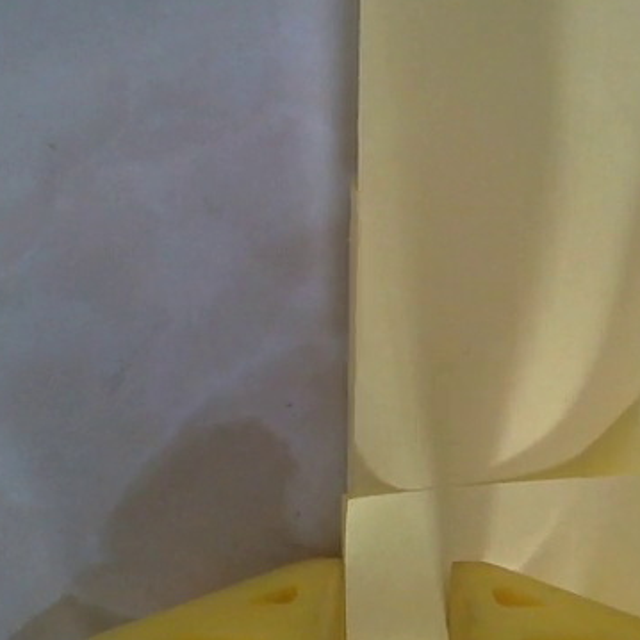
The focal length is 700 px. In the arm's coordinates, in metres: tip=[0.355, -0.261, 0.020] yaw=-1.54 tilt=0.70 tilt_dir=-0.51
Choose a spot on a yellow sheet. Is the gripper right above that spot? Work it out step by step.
Yellow sheet: pixel (599, 245)
Where the gripper would land: (389, 591)
Error right in the image ≈ 0.036 m
Error up in the image ≈ 0.052 m
Image right, in the arm's axes = (cos(yaw), sin(yaw)) = (cos(-1.54), sin(-1.54)) = (0.031, -1.000)
Image up, in the arm's axes = (-sin(yaw), cos(yaw)) = (1.000, 0.031)
Move = error right * image right + error up * image up = 0.036 * (0.031, -1.000) + 0.052 * (1.000, 0.031) = (0.053, -0.034) m
Goal = tip + move = (0.355, -0.261) + (0.053, -0.034) = (0.408, -0.295) m
Distance to move = sqrt(0.053^2 + (-0.034)^2) = 0.063 m
Lined up (within 0.02 m)? 0.063 >= 0.02, so no
